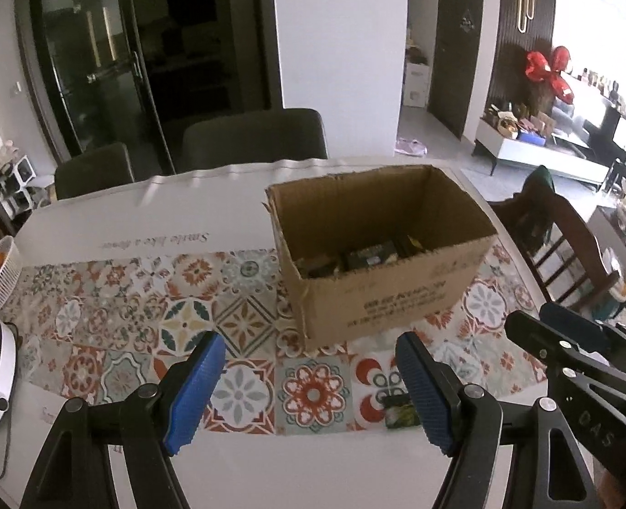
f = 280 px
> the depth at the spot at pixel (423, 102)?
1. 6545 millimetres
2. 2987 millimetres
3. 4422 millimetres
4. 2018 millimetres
2. 2987 millimetres
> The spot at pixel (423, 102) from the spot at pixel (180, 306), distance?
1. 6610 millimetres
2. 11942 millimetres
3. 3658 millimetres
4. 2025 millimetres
3. 3658 millimetres
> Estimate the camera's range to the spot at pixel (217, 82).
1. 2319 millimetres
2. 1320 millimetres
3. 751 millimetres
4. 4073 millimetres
2. 1320 millimetres
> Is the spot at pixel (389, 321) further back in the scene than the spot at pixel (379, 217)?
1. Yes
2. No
2. No
